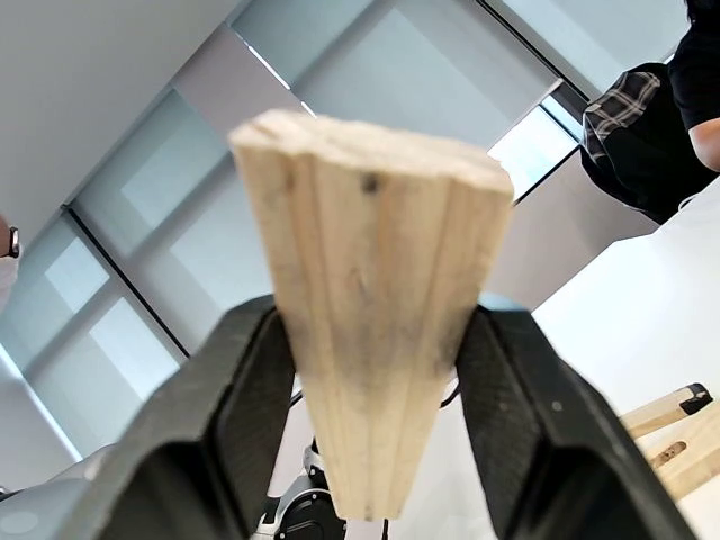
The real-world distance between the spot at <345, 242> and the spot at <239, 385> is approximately 33mm.
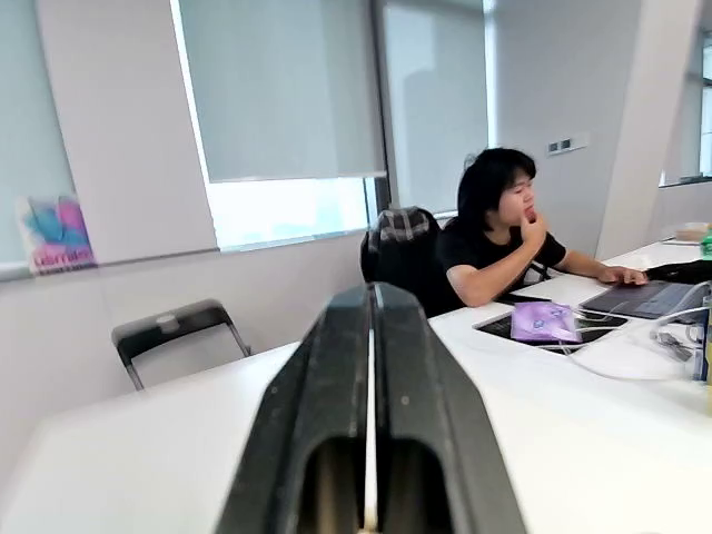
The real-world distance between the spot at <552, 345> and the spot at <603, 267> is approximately 473mm.
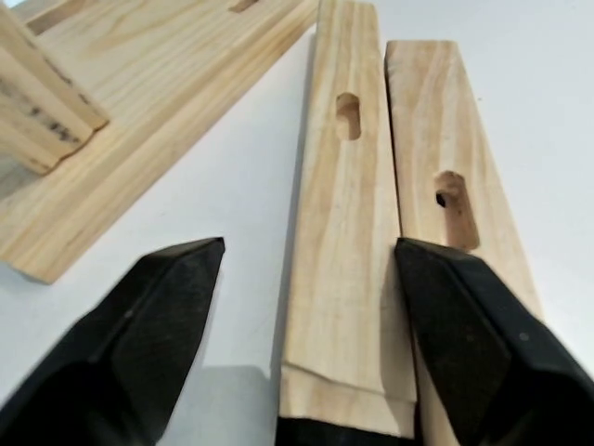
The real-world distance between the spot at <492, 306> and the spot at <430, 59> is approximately 137mm.
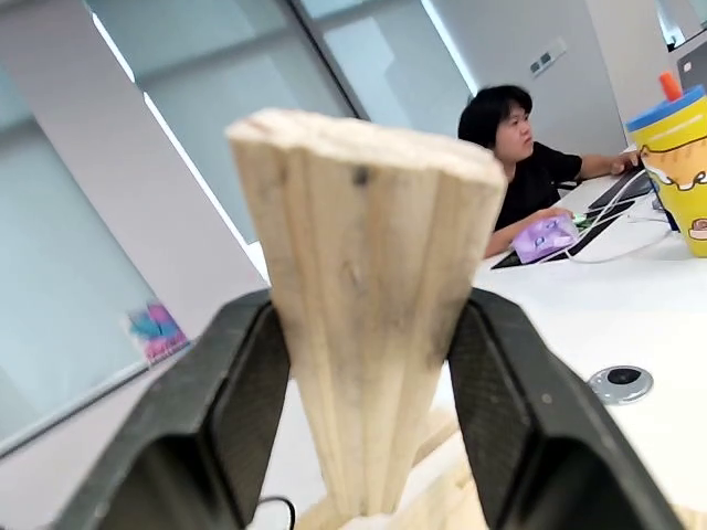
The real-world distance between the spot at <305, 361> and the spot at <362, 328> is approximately 20mm.
